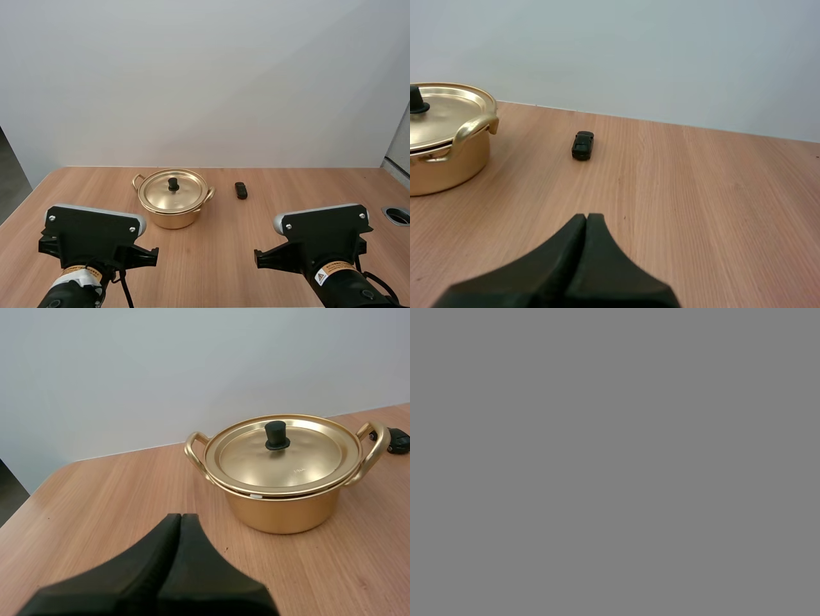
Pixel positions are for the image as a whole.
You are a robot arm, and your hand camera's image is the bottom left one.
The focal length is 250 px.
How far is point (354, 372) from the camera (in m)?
0.434
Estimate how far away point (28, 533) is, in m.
0.349
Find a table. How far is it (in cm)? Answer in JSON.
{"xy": [90, 501], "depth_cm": 38.7}
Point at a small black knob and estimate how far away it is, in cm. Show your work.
Location: (276, 434)
Edges: (276, 420), (278, 449)
Size in pixels = √((278 − 276)² + (449 − 420)²) = 29 px
Real size ≈ 3.2 cm
Depth = focal length × real size / size in pixels = 250 × 3.2 / 29 = 27.6 cm
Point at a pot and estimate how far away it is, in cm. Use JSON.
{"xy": [281, 504], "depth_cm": 23.1}
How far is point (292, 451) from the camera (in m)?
0.264
